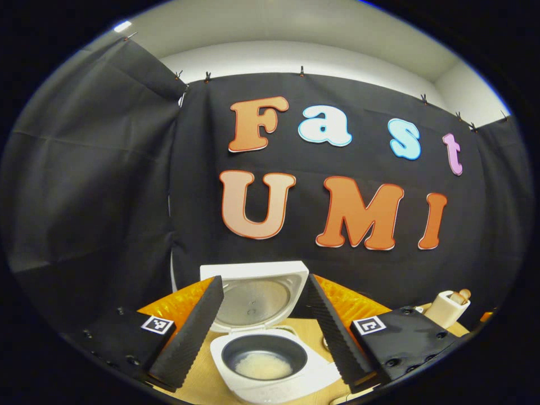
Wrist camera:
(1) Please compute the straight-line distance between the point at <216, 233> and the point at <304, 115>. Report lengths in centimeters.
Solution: 76.3 cm.
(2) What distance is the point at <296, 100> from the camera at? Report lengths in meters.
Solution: 0.759 m.
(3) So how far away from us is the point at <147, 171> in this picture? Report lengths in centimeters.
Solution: 67.0 cm.
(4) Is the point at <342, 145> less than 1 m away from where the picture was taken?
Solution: Yes.
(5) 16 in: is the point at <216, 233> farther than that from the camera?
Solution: Yes.
